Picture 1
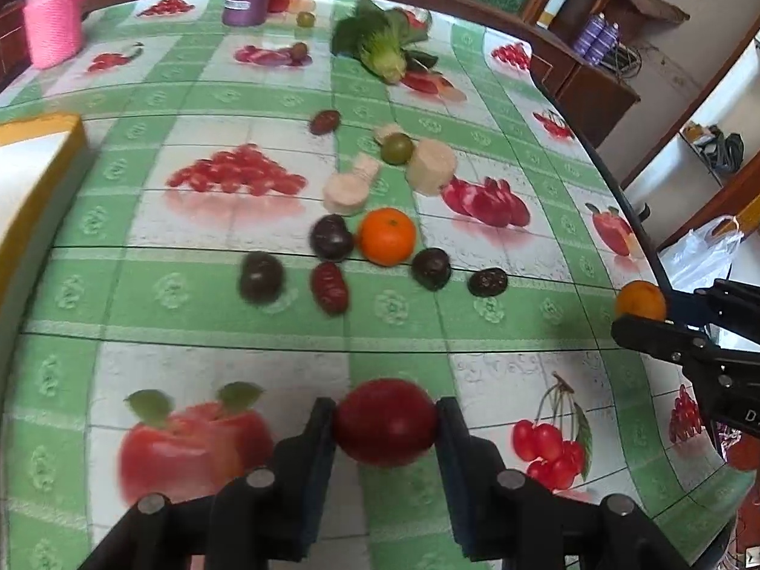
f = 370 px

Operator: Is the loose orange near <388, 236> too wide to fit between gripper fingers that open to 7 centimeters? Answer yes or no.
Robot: No
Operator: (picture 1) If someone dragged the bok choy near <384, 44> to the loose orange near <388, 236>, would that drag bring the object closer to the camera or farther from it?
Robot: Closer
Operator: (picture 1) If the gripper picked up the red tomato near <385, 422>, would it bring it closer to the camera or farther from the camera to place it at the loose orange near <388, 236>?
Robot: Farther
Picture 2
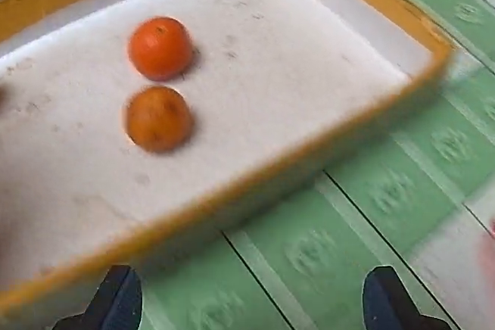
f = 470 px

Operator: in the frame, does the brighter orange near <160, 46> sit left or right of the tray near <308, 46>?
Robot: Left
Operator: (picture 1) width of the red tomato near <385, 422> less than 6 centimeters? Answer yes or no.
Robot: Yes
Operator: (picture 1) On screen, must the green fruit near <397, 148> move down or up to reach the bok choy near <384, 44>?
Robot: Up
